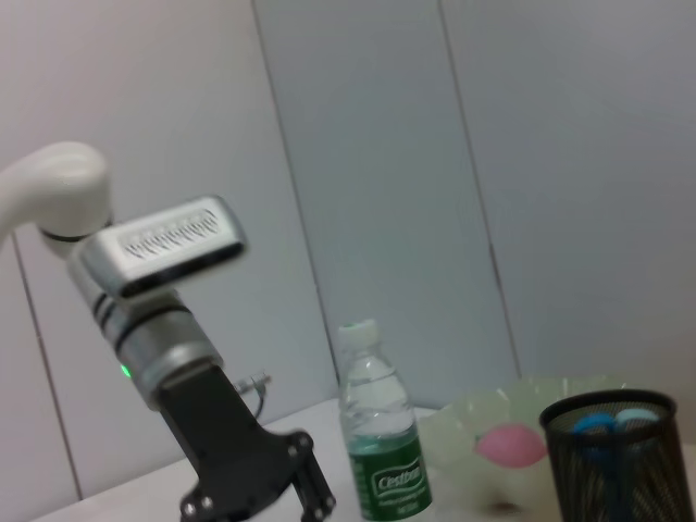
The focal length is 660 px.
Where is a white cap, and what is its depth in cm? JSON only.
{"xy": [356, 336], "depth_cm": 51.3}
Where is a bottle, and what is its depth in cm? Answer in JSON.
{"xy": [377, 418], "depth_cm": 50.4}
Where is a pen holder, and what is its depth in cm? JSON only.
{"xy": [612, 440], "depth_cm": 38.3}
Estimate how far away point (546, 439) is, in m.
0.421
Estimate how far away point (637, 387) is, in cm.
62.0
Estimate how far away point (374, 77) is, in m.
0.824
